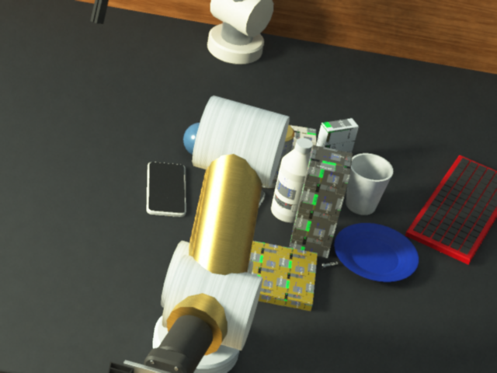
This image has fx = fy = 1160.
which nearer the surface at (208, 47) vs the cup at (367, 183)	The cup at (367, 183)
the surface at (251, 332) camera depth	6 ft
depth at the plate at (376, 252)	7 ft
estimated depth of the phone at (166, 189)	7 ft
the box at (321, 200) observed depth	7 ft
